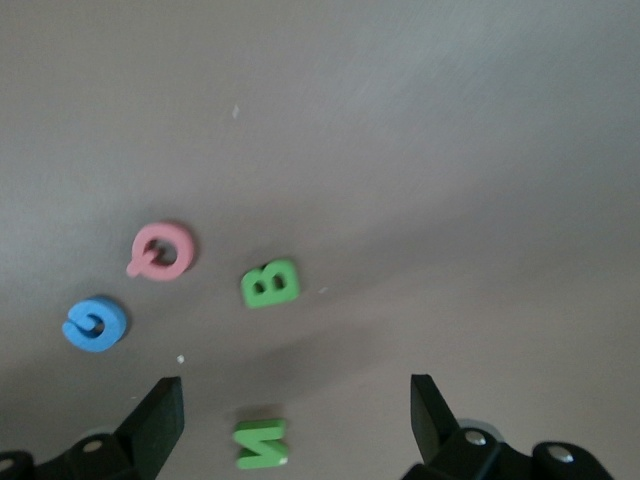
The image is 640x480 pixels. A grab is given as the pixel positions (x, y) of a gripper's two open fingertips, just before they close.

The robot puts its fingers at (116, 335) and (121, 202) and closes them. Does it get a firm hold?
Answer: No

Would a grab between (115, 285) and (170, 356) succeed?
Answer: No

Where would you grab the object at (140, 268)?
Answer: [[135, 211], [193, 286]]

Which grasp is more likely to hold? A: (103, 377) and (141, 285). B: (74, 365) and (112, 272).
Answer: B

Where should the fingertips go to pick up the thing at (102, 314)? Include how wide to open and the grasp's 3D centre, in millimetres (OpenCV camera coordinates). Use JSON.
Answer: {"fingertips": [[65, 289], [129, 353]], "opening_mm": 53, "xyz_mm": [-134, 48, 228]}

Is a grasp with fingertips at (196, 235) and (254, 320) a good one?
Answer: No

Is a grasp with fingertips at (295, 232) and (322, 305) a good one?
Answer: No

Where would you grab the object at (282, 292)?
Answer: [[257, 245], [282, 316]]

